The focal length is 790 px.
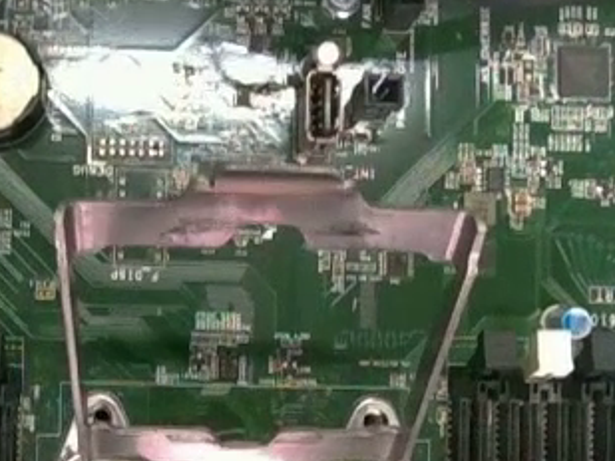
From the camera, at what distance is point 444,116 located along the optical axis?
17.5 centimetres

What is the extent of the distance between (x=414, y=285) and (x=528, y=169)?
0.035 metres

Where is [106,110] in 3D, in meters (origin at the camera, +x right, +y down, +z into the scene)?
(-0.042, -0.025, 0.163)

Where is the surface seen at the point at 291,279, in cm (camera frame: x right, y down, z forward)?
(-0.4, 1.0, 16.4)

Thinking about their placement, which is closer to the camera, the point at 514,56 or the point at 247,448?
the point at 247,448

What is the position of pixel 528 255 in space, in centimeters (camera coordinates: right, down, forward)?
(4.6, 0.6, 17.3)

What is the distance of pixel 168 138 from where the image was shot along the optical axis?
0.539ft

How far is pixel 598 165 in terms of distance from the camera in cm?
17.9

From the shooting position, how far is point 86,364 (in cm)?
15.4

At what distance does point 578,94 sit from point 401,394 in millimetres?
74

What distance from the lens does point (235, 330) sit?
160 mm

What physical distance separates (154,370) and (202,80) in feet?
0.200

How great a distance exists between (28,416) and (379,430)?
7.2 cm

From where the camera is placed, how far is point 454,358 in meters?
0.168

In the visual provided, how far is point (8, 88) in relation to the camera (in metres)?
0.154

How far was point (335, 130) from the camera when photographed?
158mm

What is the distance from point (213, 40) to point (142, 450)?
0.281ft

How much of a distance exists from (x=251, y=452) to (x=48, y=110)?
0.267 ft

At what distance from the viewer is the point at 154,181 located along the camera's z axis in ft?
0.533
